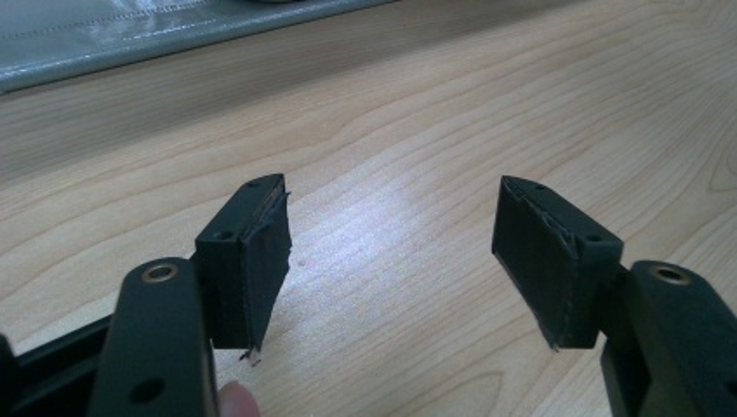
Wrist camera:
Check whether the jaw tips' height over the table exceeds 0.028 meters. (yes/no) Yes.
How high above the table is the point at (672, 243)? Around 0.000 meters.
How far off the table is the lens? Around 0.140 meters.
